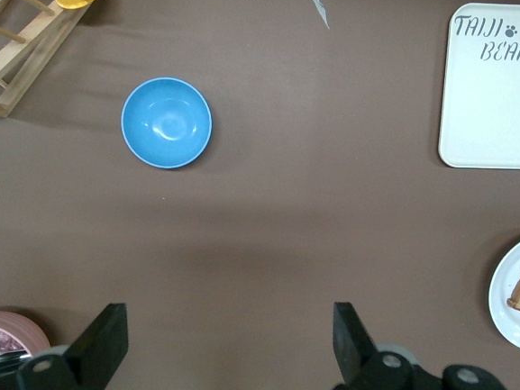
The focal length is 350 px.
(1) width of the blue bowl at [165, 119] (m)? Round it. Answer in JSON.
Solution: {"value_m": 0.13}
(2) How far does the blue bowl at [165, 119] lie from the point of view of this shot (m)? Round it. Answer in JSON.
Solution: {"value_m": 0.55}
